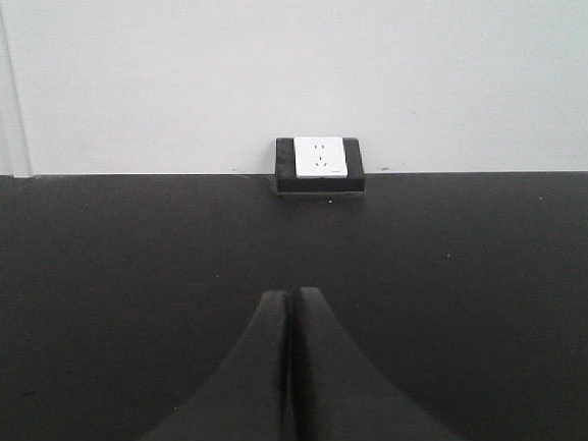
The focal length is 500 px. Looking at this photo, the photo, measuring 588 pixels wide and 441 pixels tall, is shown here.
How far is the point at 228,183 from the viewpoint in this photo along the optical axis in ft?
2.80

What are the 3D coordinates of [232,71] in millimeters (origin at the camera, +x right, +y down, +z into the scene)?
(-101, -246, 821)

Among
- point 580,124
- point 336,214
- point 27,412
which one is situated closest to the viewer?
point 27,412

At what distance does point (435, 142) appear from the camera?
904 millimetres

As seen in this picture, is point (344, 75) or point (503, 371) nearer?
point (503, 371)

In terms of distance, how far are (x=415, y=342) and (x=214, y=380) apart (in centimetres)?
44.2

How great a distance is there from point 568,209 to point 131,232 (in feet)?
2.15

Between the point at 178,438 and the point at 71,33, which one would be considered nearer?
the point at 178,438

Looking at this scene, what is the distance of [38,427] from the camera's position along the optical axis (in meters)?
0.39

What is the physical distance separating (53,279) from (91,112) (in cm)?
36.1

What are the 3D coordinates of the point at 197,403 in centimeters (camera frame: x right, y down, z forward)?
(-1.4, 2.6, 7.4)

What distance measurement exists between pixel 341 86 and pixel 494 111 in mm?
279

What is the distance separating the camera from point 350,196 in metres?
0.82

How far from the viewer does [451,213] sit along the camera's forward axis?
2.507ft

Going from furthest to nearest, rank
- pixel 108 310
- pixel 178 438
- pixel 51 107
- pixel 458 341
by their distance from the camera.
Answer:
pixel 51 107 > pixel 108 310 > pixel 458 341 > pixel 178 438

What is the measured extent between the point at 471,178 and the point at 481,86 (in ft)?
0.53

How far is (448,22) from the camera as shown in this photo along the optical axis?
81.2 cm

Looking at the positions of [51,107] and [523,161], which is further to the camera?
[523,161]

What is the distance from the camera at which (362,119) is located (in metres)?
0.88

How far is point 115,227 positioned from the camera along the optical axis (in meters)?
0.70

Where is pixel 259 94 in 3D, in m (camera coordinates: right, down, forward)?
(-0.058, -0.214, 0.841)

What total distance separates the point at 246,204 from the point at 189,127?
188mm

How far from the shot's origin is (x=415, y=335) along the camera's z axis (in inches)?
19.72
